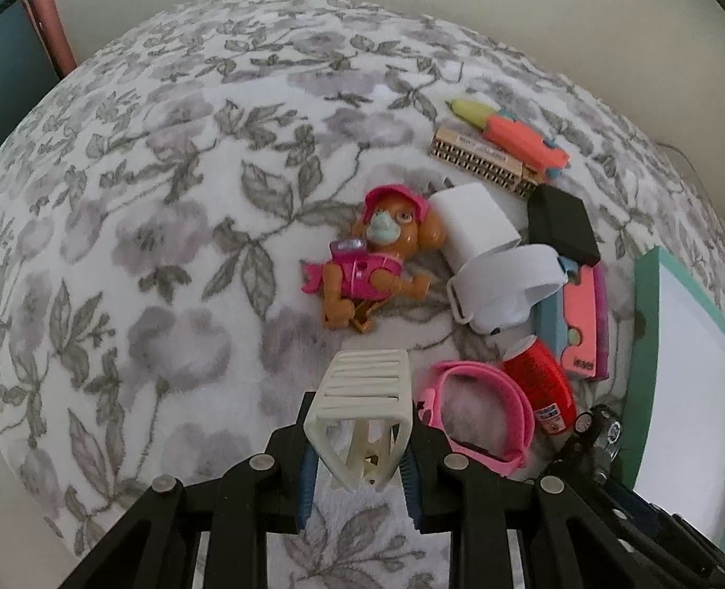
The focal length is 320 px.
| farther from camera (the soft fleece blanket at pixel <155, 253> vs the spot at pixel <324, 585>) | the soft fleece blanket at pixel <155, 253> |
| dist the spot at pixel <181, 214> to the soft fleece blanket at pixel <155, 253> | 0.030 metres |
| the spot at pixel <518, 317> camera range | 0.159 metres |
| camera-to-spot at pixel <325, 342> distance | 0.155 metres |
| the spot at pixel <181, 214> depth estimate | 0.177 metres |
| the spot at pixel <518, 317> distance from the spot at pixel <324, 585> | 0.172 metres |
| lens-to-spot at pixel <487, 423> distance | 0.146 metres |
